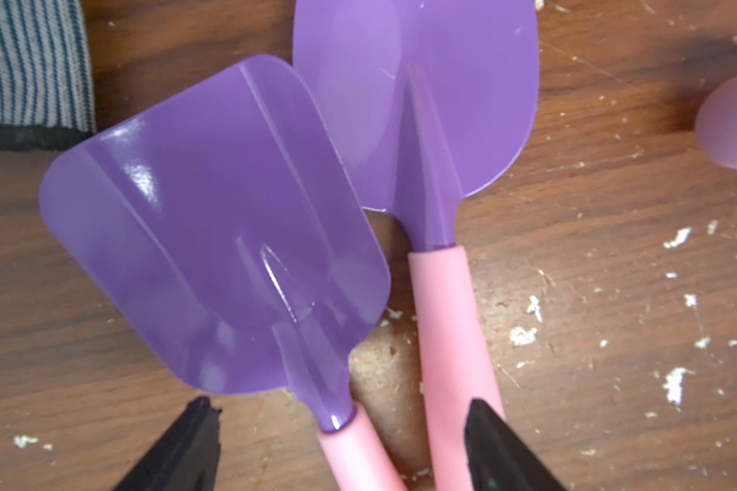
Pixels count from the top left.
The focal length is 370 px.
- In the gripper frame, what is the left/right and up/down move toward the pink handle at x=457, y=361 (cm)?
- 3.5cm right and 0.1cm up, then it's aligned.
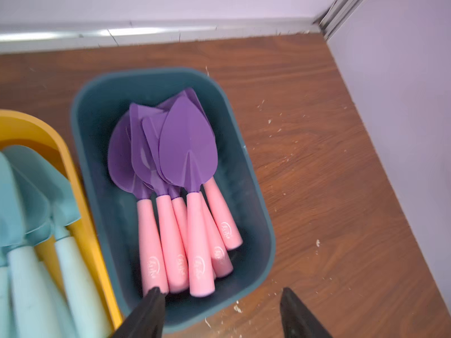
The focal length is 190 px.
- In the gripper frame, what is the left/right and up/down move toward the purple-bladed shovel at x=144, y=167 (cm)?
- 8.7cm left and 0.3cm up, then it's aligned.
